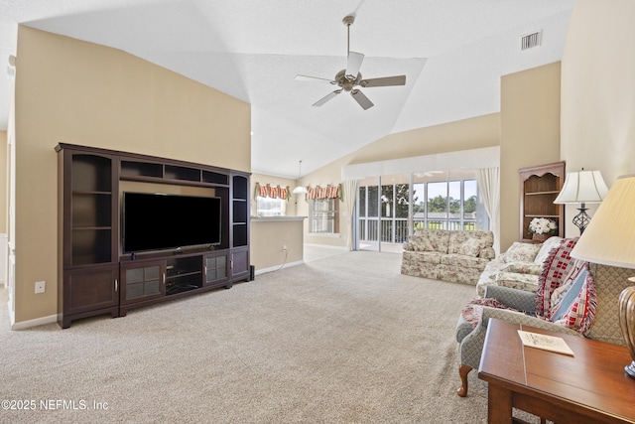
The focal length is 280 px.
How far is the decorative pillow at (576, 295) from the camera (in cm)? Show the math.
Edges: (587, 265), (563, 326)
Physical size ≈ 36.1 cm
Size in the image = √((587 - 563)² + (326 - 265)²) = 66 px
Distance from the camera = focal length · physical size / size in the image = 280 · 36.1 / 66 = 153.2 cm
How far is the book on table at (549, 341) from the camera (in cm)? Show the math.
Edges: (519, 337), (571, 349)
Physical size ≈ 25.1 cm
Size in the image = √((571 - 519)² + (349 - 337)²) = 53 px
Distance from the camera = focal length · physical size / size in the image = 280 · 25.1 / 53 = 132.6 cm
